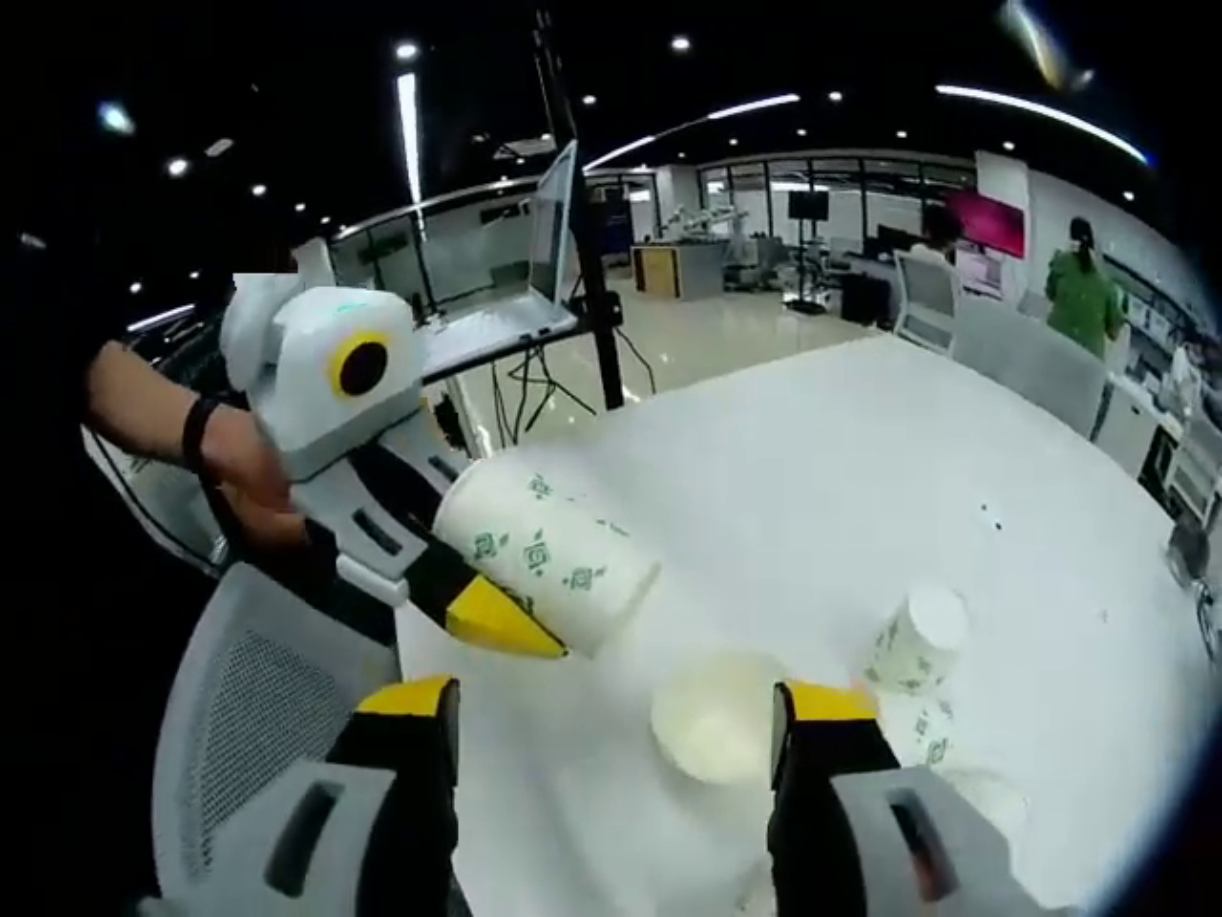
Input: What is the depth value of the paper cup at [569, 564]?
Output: Roughly 5.7 in.
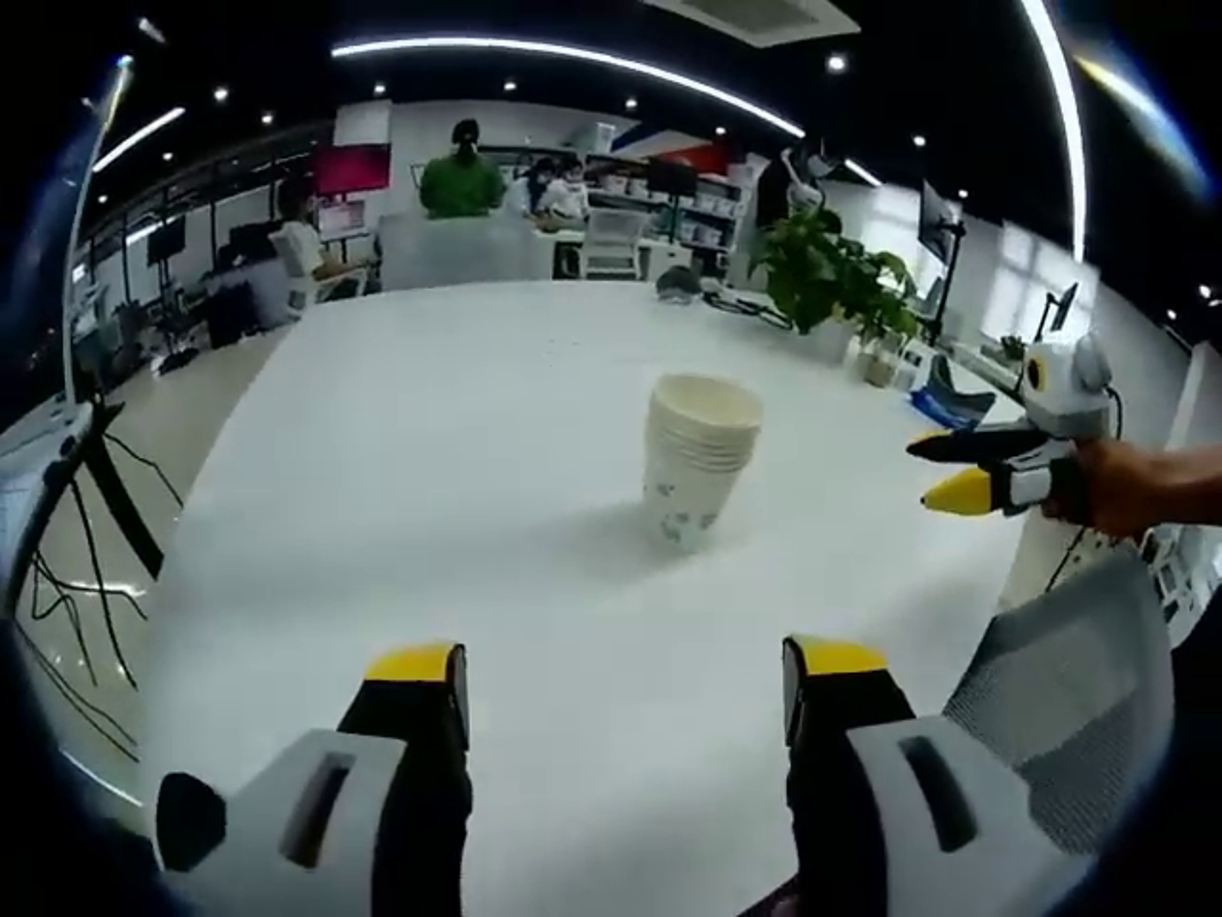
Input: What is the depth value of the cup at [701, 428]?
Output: Roughly 8.9 in.
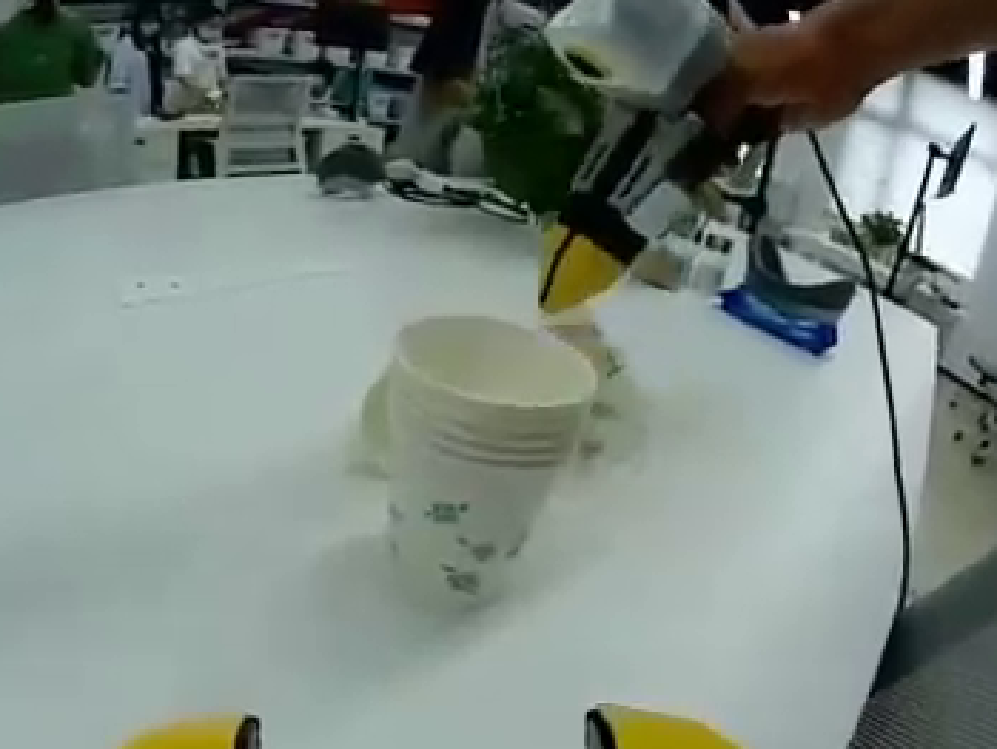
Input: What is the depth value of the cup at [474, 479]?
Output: Roughly 7.9 in.
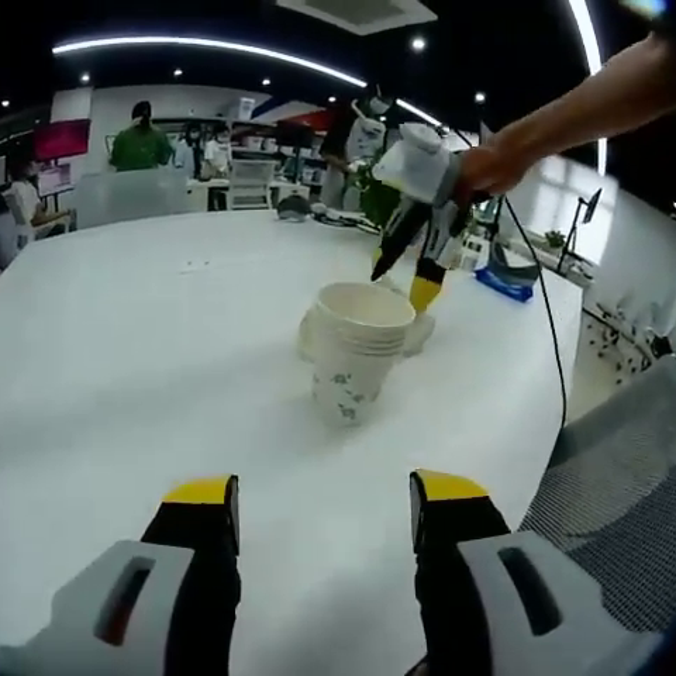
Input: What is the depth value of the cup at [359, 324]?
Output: Roughly 7.3 in.
